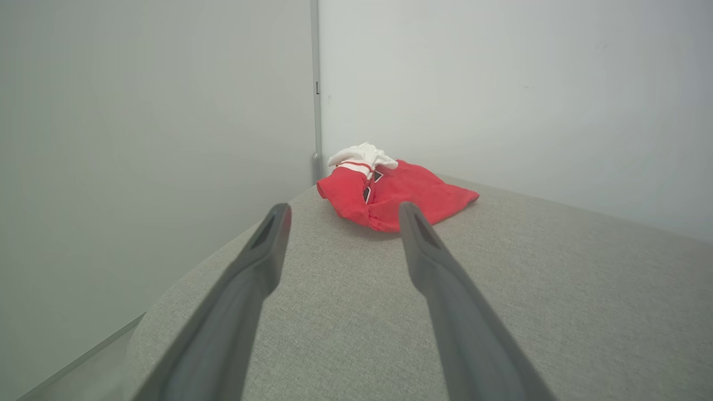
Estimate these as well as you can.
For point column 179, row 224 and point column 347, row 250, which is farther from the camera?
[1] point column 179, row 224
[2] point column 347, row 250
1

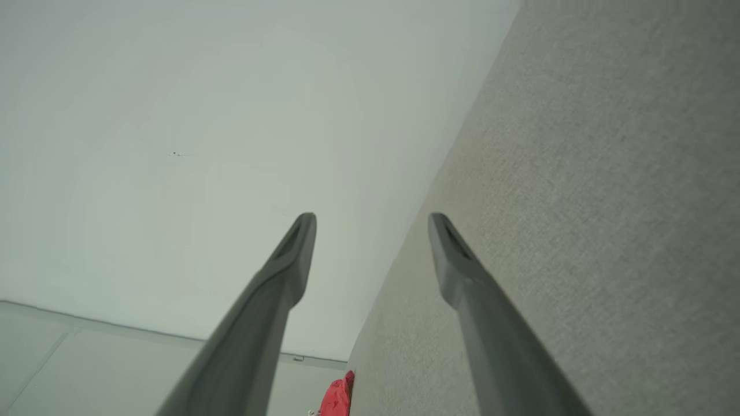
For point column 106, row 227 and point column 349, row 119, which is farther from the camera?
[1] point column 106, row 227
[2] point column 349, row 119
1

